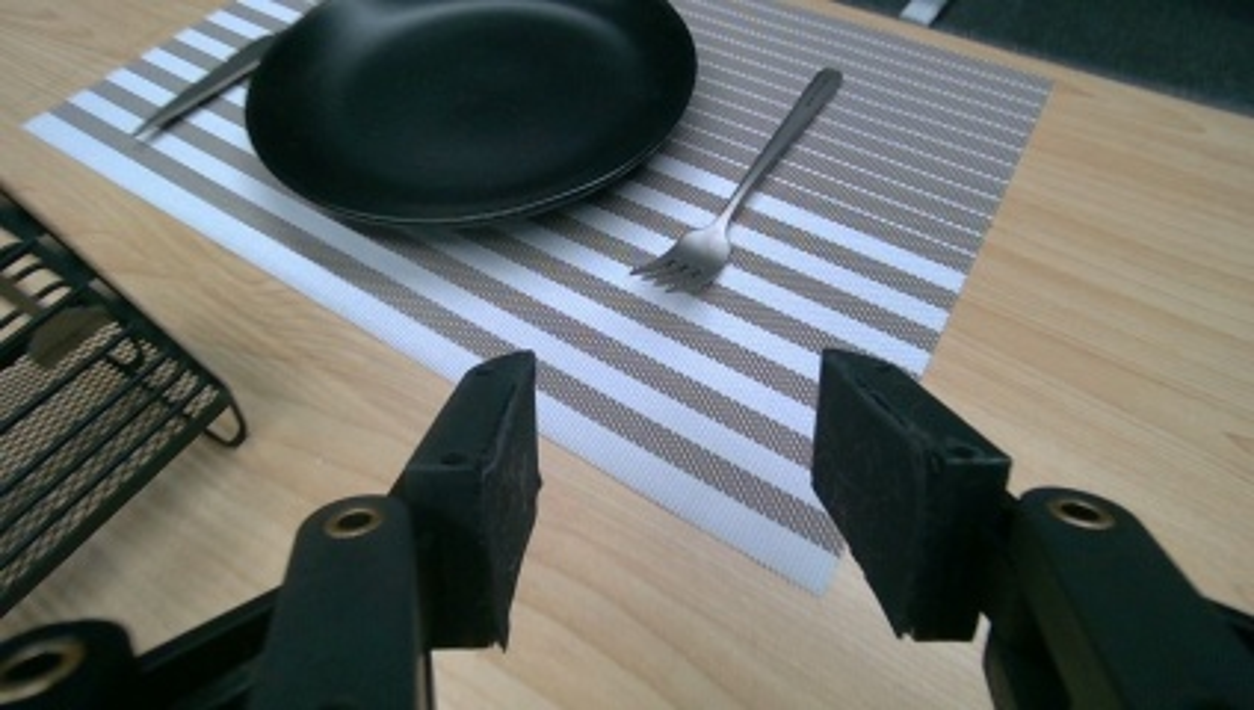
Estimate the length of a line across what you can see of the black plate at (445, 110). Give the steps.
Physical size ≈ 19.9 cm
Opposite edges: (246, 112), (681, 112)
Size in the image = 681 - 246 = 435 px
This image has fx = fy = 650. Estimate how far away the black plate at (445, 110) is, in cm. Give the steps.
Distance = focal length * physical size / size in the image = 650 * 19.9 / 435 = 29.7 cm
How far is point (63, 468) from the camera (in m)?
0.207
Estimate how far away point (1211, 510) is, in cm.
21.0
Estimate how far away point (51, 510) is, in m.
0.218
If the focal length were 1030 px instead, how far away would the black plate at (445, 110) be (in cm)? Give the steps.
Distance = focal length * physical size / size in the image = 1030 * 19.9 / 435 = 47.1 cm
